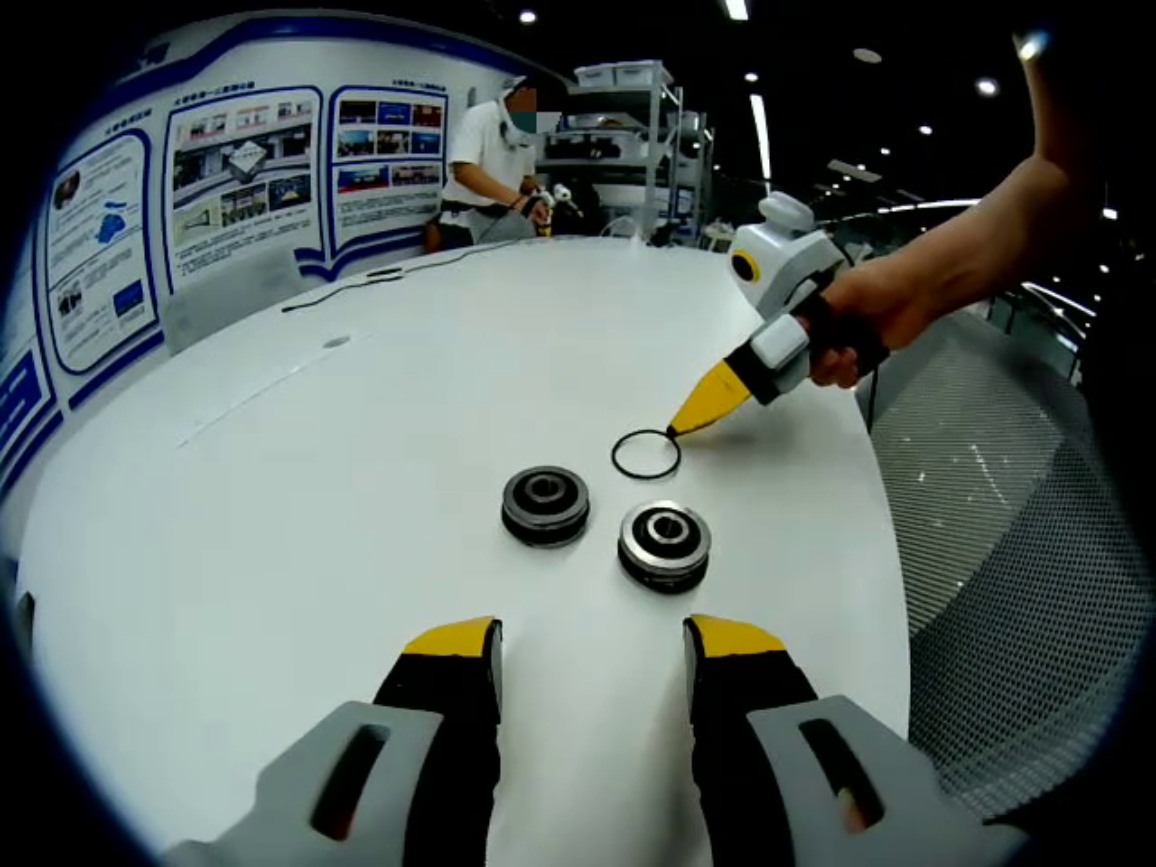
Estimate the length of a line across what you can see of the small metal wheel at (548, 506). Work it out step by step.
Physical size ≈ 4.0 cm
Opposite edges: (503, 506), (587, 506)
Size in the image = 587 − 503 = 84 px
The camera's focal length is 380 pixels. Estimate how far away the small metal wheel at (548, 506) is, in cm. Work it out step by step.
Distance = focal length × physical size / size in the image = 380 × 4.0 / 84 = 18.1 cm
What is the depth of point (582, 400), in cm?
29.8
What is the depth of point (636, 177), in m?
2.293
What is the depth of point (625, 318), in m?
0.489
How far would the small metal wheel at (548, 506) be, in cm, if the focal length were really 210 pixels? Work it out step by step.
Distance = focal length × physical size / size in the image = 210 × 4.0 / 84 = 10.0 cm
